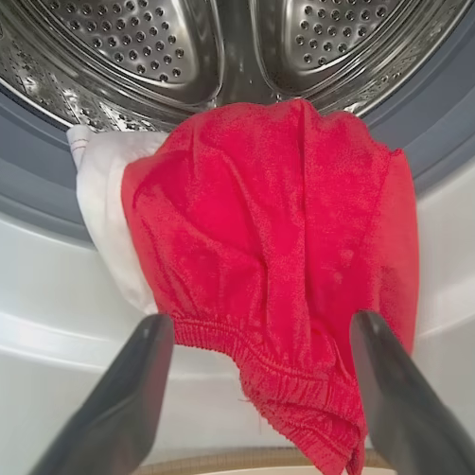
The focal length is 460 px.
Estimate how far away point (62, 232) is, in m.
0.223
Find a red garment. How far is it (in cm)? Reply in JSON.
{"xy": [271, 198], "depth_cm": 19.0}
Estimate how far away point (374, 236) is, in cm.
18.6
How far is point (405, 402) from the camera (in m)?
0.076
